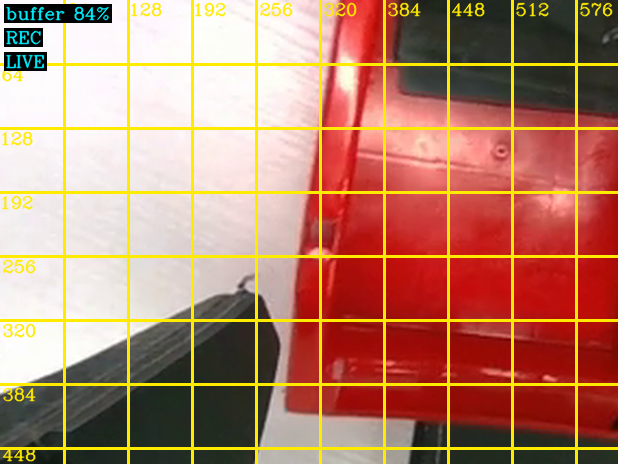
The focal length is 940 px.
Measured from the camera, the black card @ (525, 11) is 31.1cm away.
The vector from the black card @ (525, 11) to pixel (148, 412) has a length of 23.5cm.
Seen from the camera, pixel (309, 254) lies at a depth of 25.0cm.
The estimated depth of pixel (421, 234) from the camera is 32.1cm.
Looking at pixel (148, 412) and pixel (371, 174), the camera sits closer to pixel (148, 412).
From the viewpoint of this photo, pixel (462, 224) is 32.0cm away.
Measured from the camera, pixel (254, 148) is 32.2cm away.
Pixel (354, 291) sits 32.1cm from the camera.
